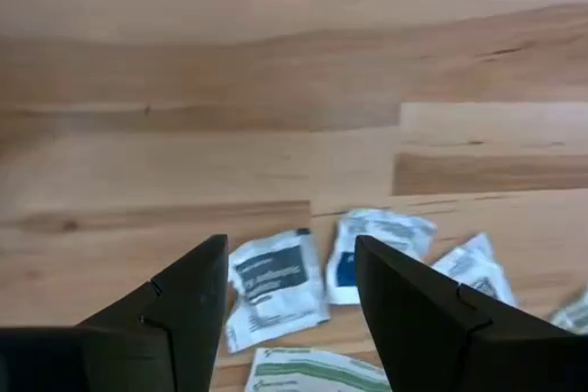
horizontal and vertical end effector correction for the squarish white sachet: left: 0 inches and down: 2 inches
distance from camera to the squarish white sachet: 7 inches
